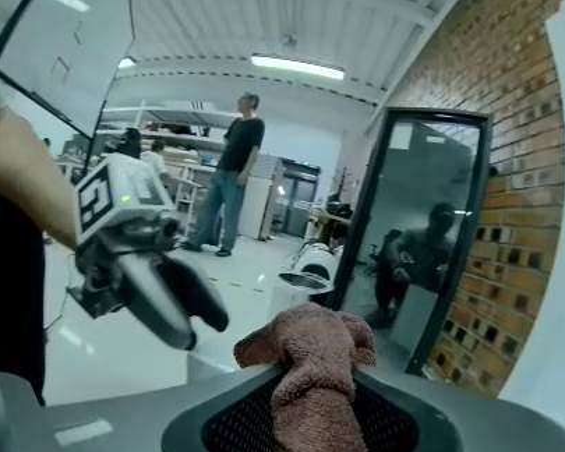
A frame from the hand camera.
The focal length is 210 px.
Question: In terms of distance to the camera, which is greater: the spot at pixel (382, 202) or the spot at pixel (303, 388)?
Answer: the spot at pixel (382, 202)

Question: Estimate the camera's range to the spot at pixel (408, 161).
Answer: roughly 25.1 in

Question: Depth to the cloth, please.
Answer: roughly 2.8 in

